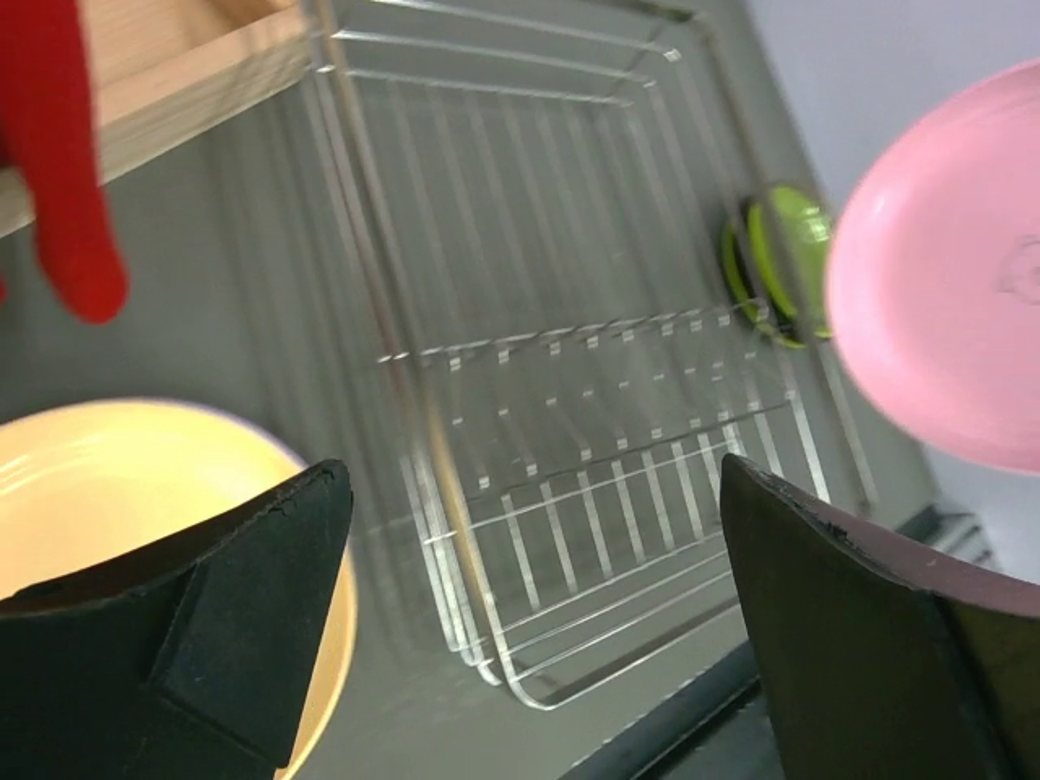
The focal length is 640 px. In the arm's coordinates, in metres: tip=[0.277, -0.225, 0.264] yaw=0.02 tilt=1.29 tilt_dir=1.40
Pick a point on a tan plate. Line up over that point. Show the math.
Tan plate: at (88, 467)
Where the gripper would land: (299, 562)
Gap right in the image ≈ -0.104 m
Gap up in the image ≈ 0.036 m
Image right, in the arm's axes = (cos(yaw), sin(yaw)) = (cos(0.02), sin(0.02)) = (1.000, 0.020)
Image up, in the arm's axes = (-sin(yaw), cos(yaw)) = (-0.020, 1.000)
Move = gap right × image right + gap up × image up = -0.104 × (1.000, 0.020) + 0.036 × (-0.020, 1.000) = (-0.105, 0.034) m
Target = tip + move = (0.277, -0.225) + (-0.105, 0.034) = (0.172, -0.191) m
Length of the move = √((-0.105)² + 0.034²) = 0.110 m
Lined up already (within 0.02 m)? 0.110 ≥ 0.02, so no
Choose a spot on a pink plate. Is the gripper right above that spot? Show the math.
Pink plate: at (933, 267)
Where the gripper would land: (299, 562)
Gap right in the image ≈ 0.255 m
Gap up in the image ≈ 0.144 m
Image right, in the arm's axes = (cos(yaw), sin(yaw)) = (cos(0.02), sin(0.02)) = (1.000, 0.020)
Image up, in the arm's axes = (-sin(yaw), cos(yaw)) = (-0.020, 1.000)
Move = gap right × image right + gap up × image up = 0.255 × (1.000, 0.020) + 0.144 × (-0.020, 1.000) = (0.252, 0.149) m
Target = tip + move = (0.277, -0.225) + (0.252, 0.149) = (0.529, -0.076) m
Length of the move = √(0.252² + 0.149²) = 0.293 m
Lined up (within 0.02 m)? 0.293 ≥ 0.02, so no
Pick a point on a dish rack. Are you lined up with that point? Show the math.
Dish rack: at (537, 174)
Where the gripper would land: (299, 562)
Gap right in the image ≈ 0.141 m
Gap up in the image ≈ 0.305 m
Image right, in the arm's axes = (cos(yaw), sin(yaw)) = (cos(0.02), sin(0.02)) = (1.000, 0.020)
Image up, in the arm's axes = (-sin(yaw), cos(yaw)) = (-0.020, 1.000)
Move = gap right × image right + gap up × image up = 0.141 × (1.000, 0.020) + 0.305 × (-0.020, 1.000) = (0.135, 0.308) m
Target = tip + move = (0.277, -0.225) + (0.135, 0.308) = (0.412, 0.083) m
Length of the move = √(0.135² + 0.308²) = 0.336 m
Lined up (within 0.02 m)? 0.336 ≥ 0.02, so no
